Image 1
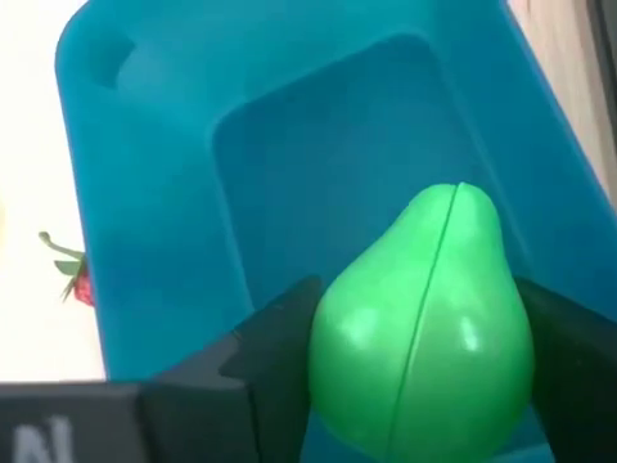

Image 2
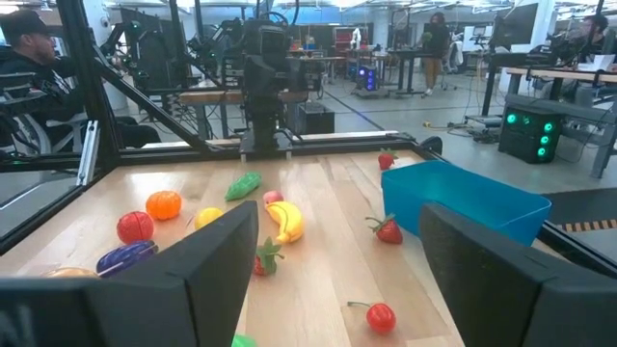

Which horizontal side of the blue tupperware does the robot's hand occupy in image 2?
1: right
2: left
2: left
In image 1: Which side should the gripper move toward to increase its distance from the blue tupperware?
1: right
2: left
1: right
